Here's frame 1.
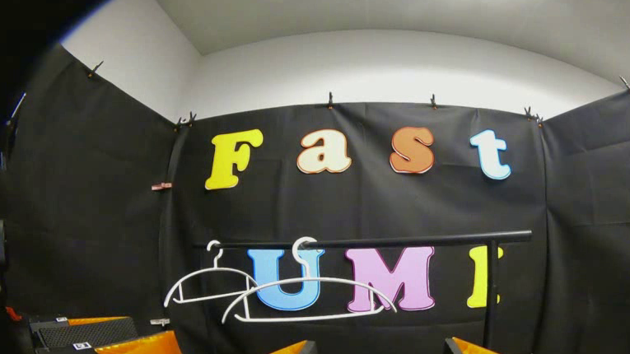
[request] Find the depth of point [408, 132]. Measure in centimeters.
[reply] Around 115.4 centimeters
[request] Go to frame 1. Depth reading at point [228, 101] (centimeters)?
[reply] Around 178.5 centimeters
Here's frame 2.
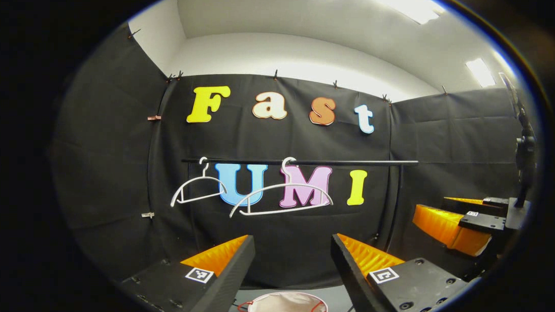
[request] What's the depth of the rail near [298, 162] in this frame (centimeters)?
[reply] Around 51.8 centimeters
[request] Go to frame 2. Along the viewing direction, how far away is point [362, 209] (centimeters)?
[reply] Around 107.5 centimeters
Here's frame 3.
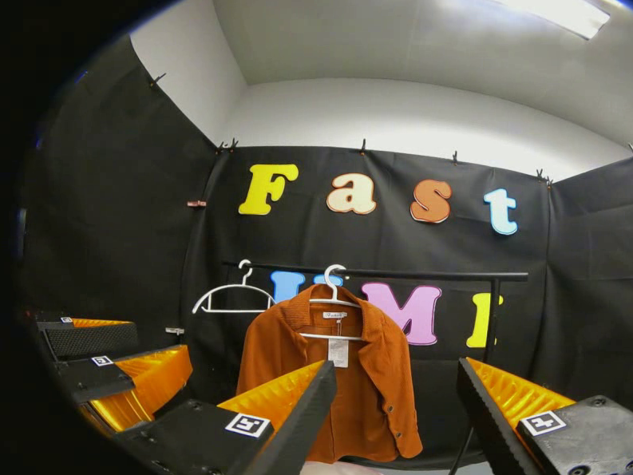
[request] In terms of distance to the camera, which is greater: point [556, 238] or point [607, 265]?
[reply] Point [556, 238]
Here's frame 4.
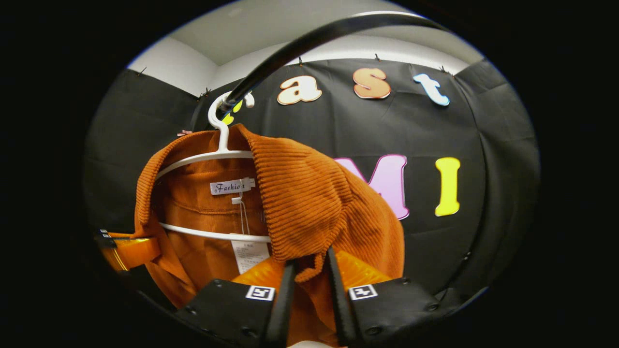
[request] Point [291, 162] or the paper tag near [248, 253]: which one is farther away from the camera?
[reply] The paper tag near [248, 253]
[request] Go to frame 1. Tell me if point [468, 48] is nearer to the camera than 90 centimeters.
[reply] Nope
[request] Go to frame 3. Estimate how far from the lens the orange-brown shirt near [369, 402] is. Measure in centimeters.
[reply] Around 52.0 centimeters
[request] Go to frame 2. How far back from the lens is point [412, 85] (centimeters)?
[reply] Around 162.4 centimeters
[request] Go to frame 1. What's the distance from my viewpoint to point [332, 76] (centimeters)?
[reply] Around 176.7 centimeters
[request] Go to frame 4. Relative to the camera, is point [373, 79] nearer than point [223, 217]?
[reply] Nope
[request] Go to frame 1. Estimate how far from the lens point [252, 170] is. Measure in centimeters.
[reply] Around 119.1 centimeters
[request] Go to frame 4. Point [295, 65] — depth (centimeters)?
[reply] Around 74.8 centimeters
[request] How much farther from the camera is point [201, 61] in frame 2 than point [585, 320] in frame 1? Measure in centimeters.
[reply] 97.6 centimeters
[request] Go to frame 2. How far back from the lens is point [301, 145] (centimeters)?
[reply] Around 109.6 centimeters
